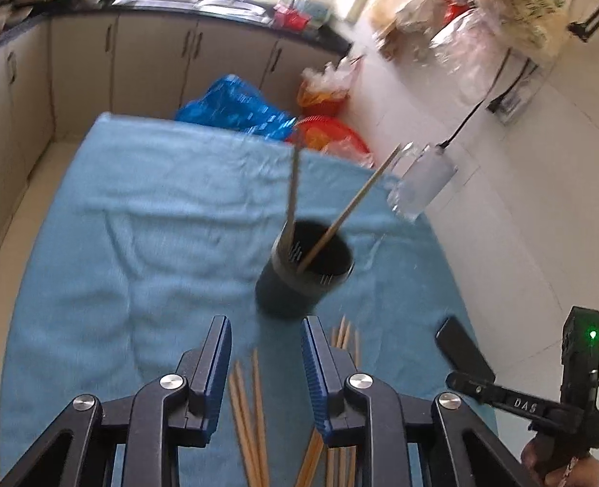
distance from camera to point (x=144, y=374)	9.5 inches
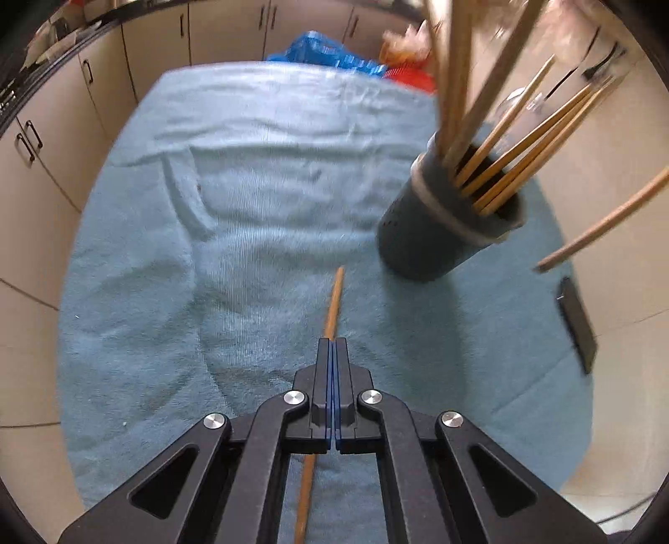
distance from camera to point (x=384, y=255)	8.2 inches
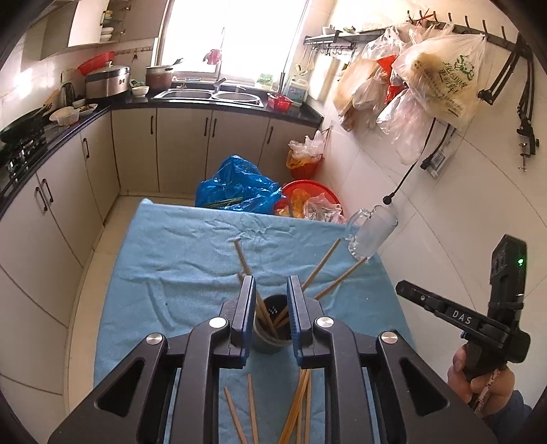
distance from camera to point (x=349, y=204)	38.7 inches
